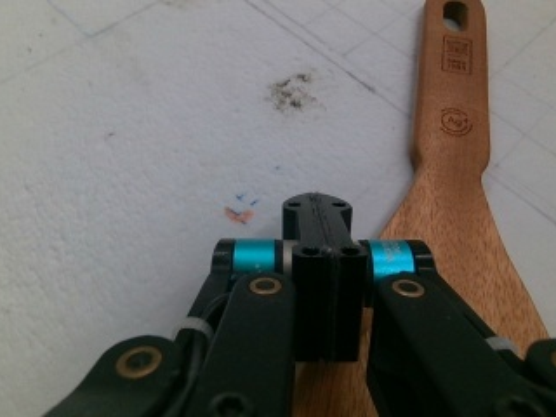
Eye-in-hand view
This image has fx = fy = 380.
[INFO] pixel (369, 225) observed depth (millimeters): 118
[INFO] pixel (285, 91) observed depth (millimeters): 143
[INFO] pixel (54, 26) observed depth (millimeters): 157
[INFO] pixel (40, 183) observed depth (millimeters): 122
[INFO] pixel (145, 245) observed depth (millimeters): 113
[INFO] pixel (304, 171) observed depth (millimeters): 127
